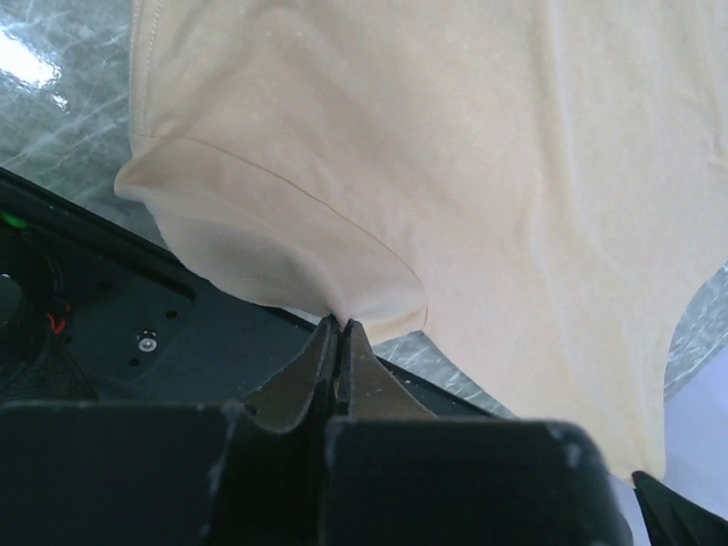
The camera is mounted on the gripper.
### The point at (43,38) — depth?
189 mm

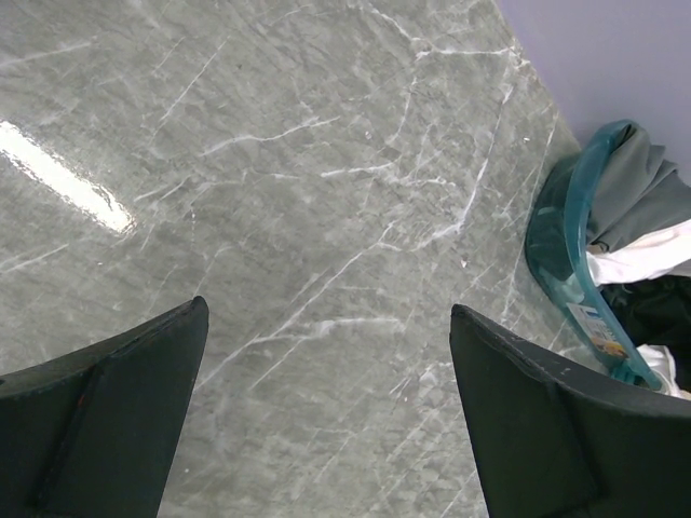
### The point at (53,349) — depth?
256 mm

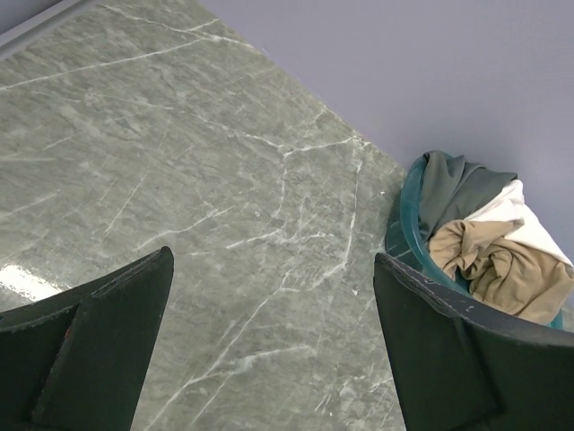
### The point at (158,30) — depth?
493 mm

